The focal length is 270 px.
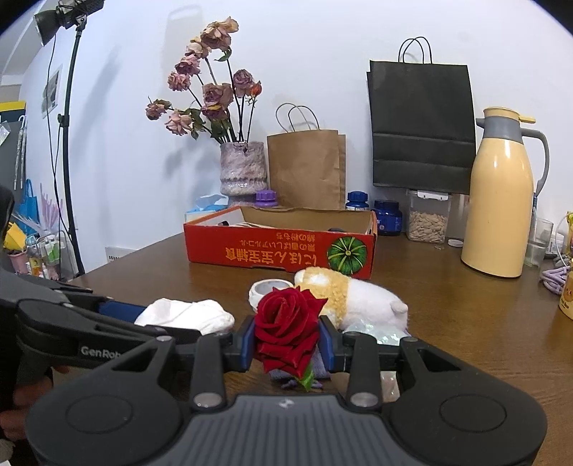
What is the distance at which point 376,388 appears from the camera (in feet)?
0.199

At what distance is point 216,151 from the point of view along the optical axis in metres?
0.811

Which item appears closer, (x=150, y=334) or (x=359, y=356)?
(x=359, y=356)

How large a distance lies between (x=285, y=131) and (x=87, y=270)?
4.770 ft

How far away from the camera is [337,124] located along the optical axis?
2.171ft

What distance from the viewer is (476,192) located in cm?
38.7

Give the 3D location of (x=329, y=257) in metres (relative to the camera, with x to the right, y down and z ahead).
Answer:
(0.061, -0.002, 0.389)

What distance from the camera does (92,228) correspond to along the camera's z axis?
1176 mm

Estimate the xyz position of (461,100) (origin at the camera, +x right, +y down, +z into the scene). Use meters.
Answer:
(0.397, -0.359, 0.430)

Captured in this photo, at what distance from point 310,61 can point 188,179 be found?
0.576 metres

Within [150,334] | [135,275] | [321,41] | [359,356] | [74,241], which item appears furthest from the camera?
[74,241]

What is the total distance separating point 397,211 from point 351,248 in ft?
1.095

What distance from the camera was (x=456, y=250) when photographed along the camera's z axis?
0.521 metres

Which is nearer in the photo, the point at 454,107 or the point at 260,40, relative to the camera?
the point at 454,107

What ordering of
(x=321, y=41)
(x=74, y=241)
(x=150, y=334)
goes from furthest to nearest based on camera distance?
1. (x=74, y=241)
2. (x=321, y=41)
3. (x=150, y=334)

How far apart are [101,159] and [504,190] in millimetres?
1496

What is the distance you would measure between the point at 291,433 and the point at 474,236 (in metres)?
0.505

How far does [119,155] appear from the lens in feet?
3.139

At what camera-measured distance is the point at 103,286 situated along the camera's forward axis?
1.201 ft

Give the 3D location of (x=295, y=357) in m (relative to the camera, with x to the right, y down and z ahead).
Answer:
(0.004, 0.046, 0.118)

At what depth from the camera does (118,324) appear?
11.9 centimetres

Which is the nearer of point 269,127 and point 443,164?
point 443,164

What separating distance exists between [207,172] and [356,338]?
2.852ft
